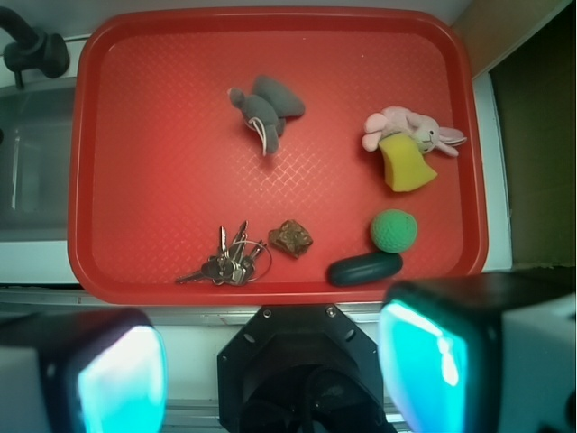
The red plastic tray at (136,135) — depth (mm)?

312

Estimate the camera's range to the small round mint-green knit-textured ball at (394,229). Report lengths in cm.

27.2

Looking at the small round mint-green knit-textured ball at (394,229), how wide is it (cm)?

4.2

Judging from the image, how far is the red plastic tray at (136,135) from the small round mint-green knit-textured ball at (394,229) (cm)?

27.9

